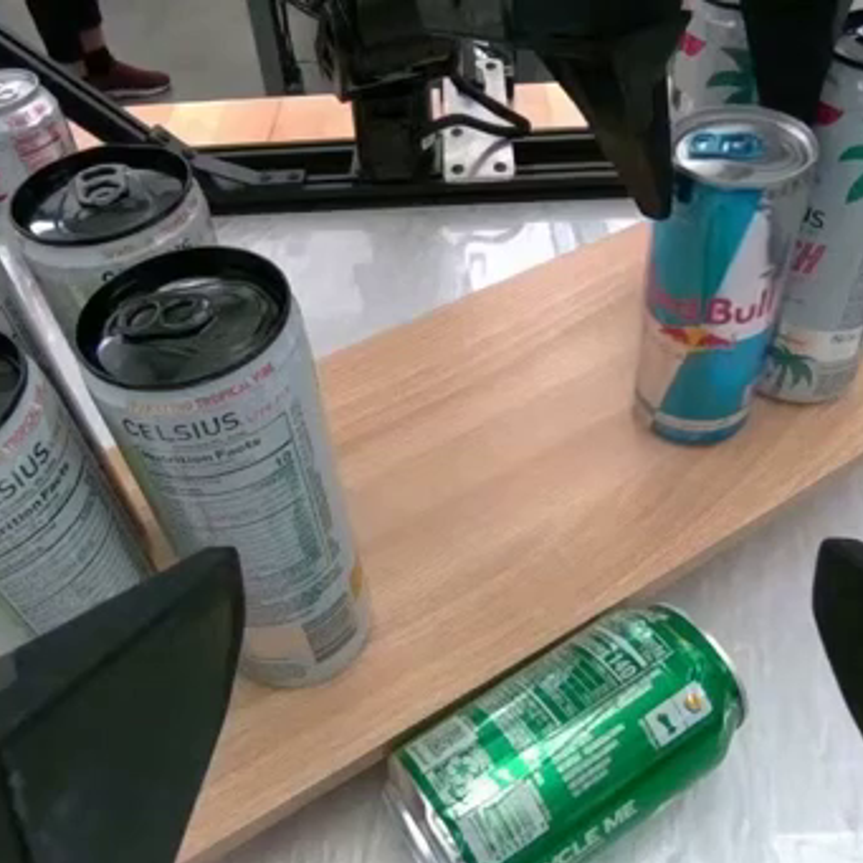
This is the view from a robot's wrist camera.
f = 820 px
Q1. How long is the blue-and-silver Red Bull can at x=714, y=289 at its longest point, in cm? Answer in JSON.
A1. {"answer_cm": 13.6}

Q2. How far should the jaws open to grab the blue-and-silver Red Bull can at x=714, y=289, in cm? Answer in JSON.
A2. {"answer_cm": 4.9}

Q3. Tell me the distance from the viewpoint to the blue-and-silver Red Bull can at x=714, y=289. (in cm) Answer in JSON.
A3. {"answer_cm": 29.6}

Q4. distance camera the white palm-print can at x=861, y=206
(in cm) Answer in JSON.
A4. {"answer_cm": 29.6}

